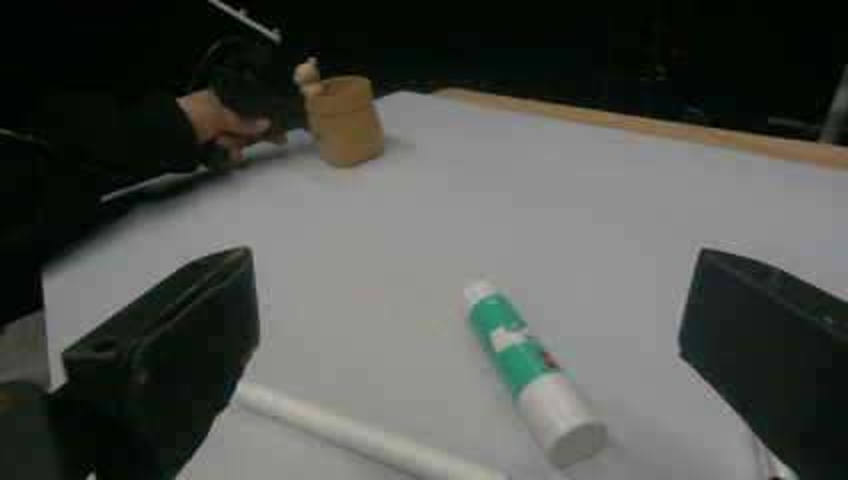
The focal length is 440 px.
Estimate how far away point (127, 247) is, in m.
0.385
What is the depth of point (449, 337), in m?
0.241
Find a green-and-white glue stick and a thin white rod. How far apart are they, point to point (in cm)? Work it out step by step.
Green-and-white glue stick: pixel (525, 369), depth ≈ 18.6 cm
Thin white rod: pixel (351, 433), depth ≈ 18.7 cm
Offset across the image ≈ 8.0 cm
Depth offset = 18.7 − 18.6 = 0.1 cm
Straight-line distance = √(offset across the image² + depth offset²) = √(8.0² + 0.1²) = 8.0 cm
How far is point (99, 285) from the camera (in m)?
0.337
